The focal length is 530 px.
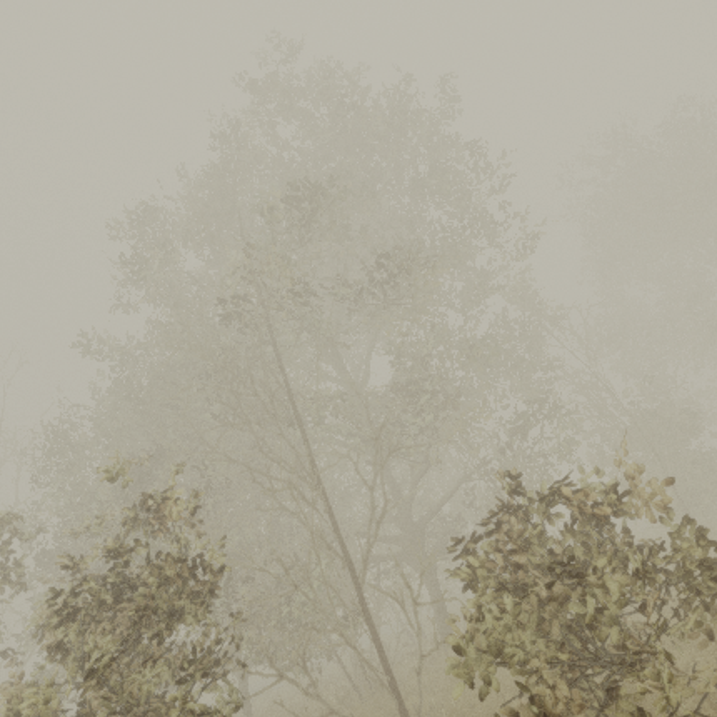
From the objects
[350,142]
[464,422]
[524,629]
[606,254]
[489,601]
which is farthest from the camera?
[606,254]

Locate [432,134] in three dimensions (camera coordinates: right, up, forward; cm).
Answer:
(250, 749, 1776)

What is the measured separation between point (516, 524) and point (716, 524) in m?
16.3

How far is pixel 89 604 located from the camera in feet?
19.3

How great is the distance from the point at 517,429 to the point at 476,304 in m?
4.08

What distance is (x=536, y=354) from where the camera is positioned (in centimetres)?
2021

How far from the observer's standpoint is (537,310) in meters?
18.8

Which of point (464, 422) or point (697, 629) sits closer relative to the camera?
point (697, 629)

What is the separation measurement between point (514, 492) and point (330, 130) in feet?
46.4

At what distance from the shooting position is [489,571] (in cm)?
630

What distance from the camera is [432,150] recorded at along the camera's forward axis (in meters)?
17.1

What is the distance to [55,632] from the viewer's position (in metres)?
5.91

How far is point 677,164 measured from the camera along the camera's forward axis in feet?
81.6

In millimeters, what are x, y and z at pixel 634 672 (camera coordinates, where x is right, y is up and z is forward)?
(2501, -2838, 4698)

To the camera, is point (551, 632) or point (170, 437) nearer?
point (551, 632)

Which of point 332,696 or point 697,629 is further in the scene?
point 332,696

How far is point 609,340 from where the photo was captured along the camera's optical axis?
1063 inches

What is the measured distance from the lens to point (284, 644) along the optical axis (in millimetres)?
13294

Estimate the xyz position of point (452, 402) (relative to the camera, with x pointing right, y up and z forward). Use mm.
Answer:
(2334, -1075, 12998)

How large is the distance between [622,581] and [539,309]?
15293 mm

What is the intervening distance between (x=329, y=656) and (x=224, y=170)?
13.1 m

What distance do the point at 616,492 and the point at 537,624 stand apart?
5.22 ft

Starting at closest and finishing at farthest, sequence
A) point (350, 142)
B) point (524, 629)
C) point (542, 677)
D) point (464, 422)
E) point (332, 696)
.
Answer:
point (542, 677) → point (524, 629) → point (464, 422) → point (332, 696) → point (350, 142)
